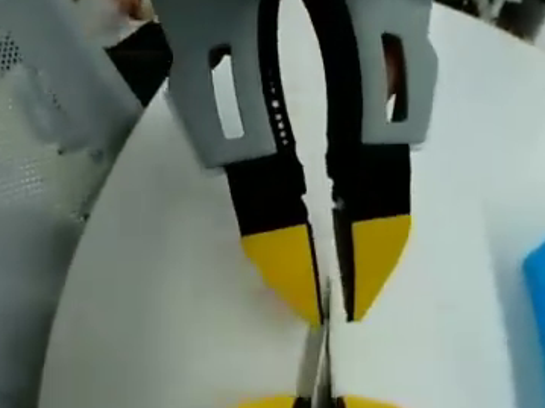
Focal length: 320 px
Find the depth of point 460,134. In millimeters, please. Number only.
227
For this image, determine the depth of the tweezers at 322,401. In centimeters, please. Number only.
11.2
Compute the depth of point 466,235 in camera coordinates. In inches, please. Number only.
6.6
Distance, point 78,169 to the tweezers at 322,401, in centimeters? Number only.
20.0
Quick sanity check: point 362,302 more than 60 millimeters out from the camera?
Yes.
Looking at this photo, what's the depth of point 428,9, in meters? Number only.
0.074
